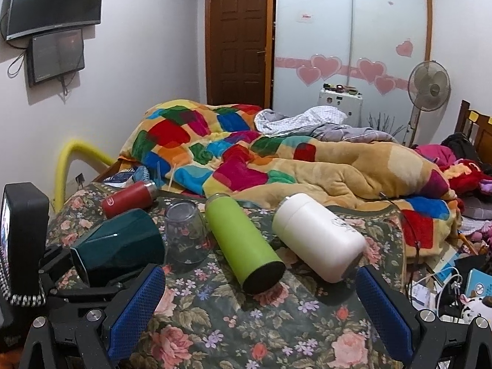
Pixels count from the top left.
A guess about which side of the green bottle at 256,265 the white bottle at 331,246 is on turned out incorrect. Which side was guessed, left or right? left
Which of the white bottle at 331,246 or the green bottle at 256,265 could be slid left, as the camera sees it, without getting any closer to the other? the green bottle
